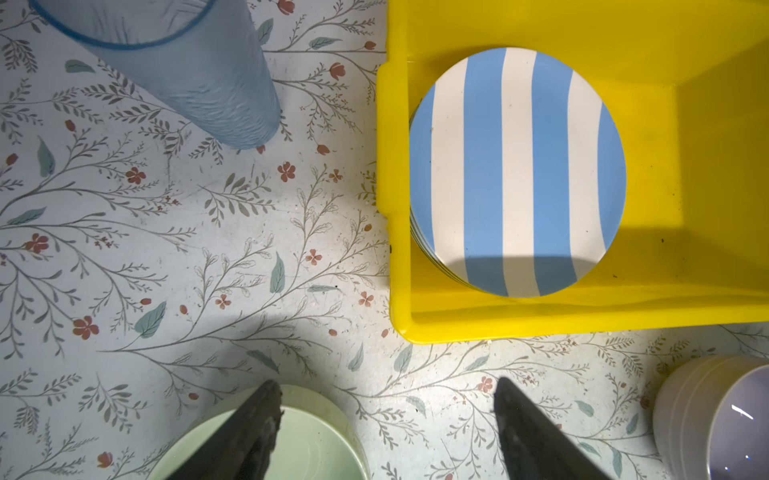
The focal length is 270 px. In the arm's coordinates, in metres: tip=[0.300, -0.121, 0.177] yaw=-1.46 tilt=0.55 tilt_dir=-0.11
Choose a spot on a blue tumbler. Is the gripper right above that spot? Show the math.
Blue tumbler: at (188, 62)
Where the gripper would land: (358, 309)
Error right in the image ≈ -0.088 m
Error up in the image ≈ 0.133 m
Image right, in the arm's axes = (cos(yaw), sin(yaw)) = (cos(-1.46), sin(-1.46)) = (0.111, -0.994)
Image up, in the arm's axes = (-sin(yaw), cos(yaw)) = (0.994, 0.111)
Move = error right · image right + error up · image up = -0.088 · (0.111, -0.994) + 0.133 · (0.994, 0.111) = (0.122, 0.102) m
Target = tip + move = (0.300, -0.121) + (0.122, 0.102) = (0.422, -0.019) m
Length of the move = √(0.122² + 0.102²) = 0.159 m
Lined up (within 0.02 m)? 0.159 ≥ 0.02, so no
